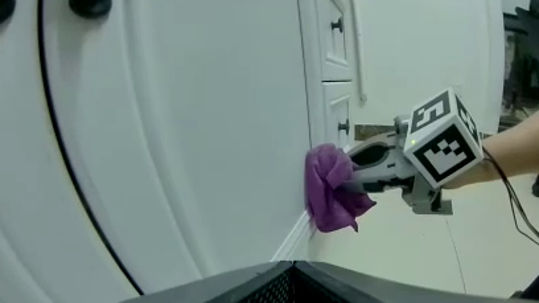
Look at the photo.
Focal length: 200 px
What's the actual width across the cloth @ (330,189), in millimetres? 74
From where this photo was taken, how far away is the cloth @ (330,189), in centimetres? 27.1
